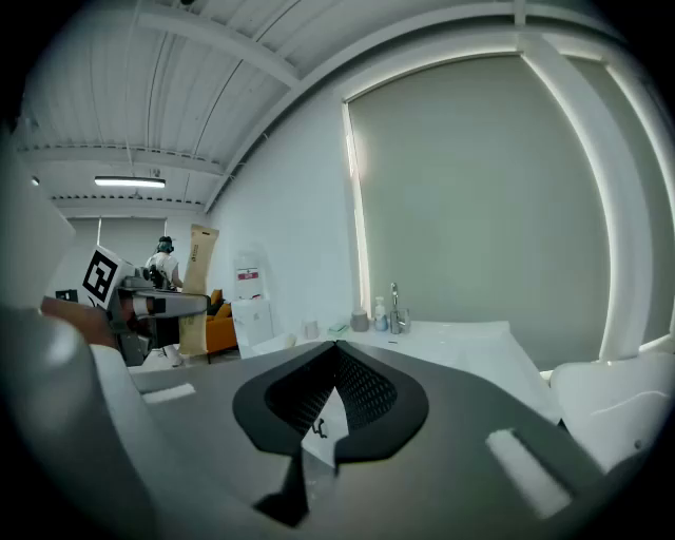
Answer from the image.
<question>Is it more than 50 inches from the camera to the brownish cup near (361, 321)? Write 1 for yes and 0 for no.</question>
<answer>0</answer>
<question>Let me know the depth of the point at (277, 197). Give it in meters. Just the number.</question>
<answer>1.345</answer>
